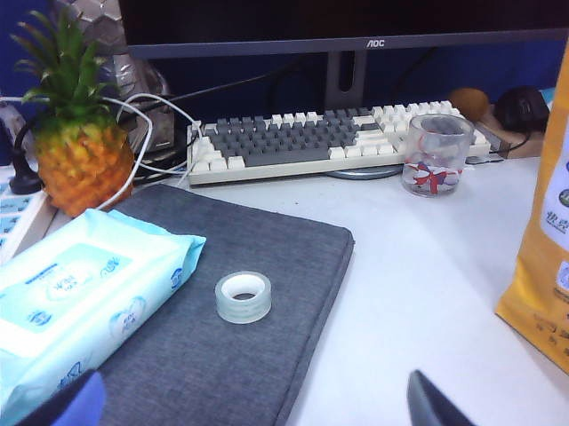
**What's the depth to the point at (340, 288)? (Unit: centimeters)**
39.3

**Could you check which is nearer to the camera, the point at (395, 158) or the point at (533, 394)?**
point at (533, 394)

**Please tell me whether the point at (283, 316) or the point at (217, 206) is farther from the camera.**
point at (217, 206)

**How far is the point at (220, 169) to the point at (533, 394)? (Unit: centimeters)**
41.4

